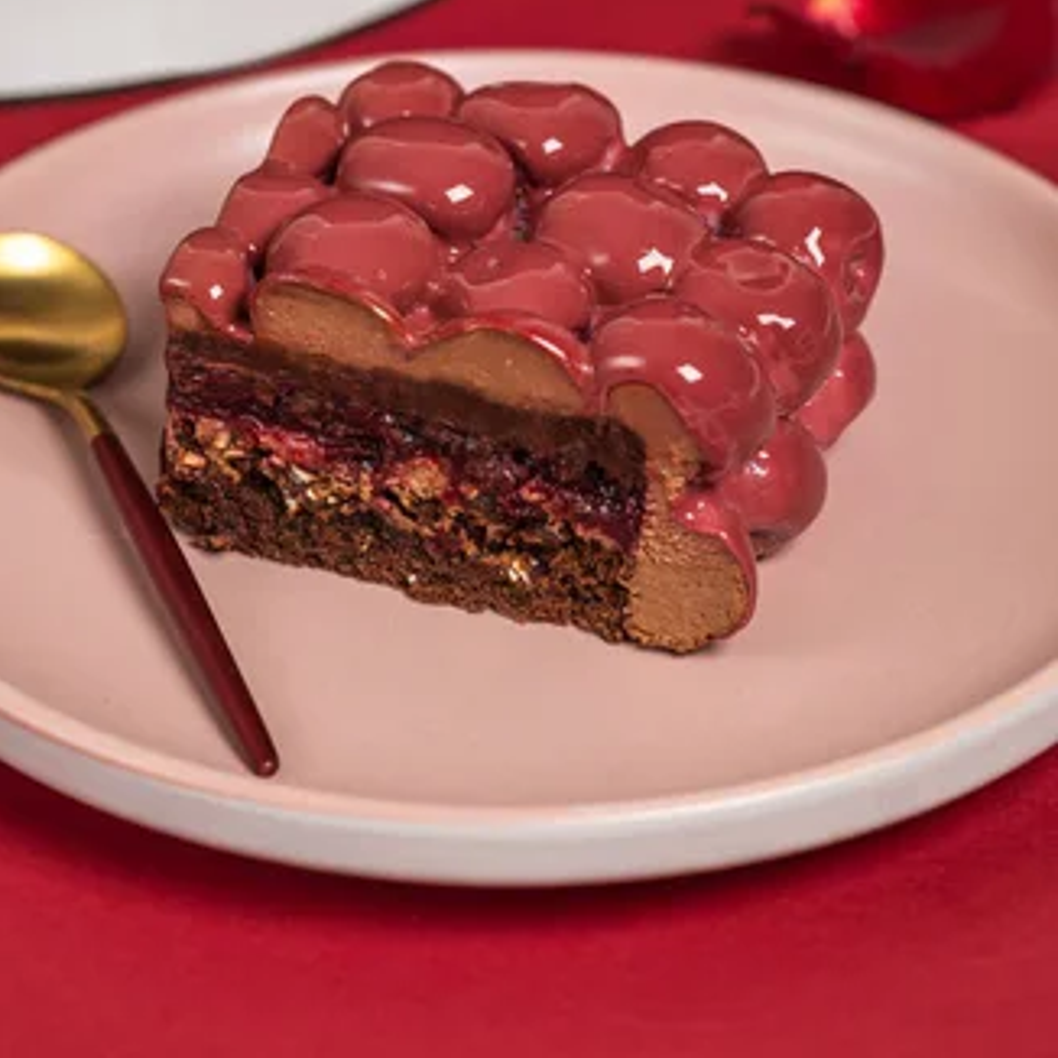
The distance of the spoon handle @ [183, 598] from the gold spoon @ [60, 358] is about 6.5 centimetres.
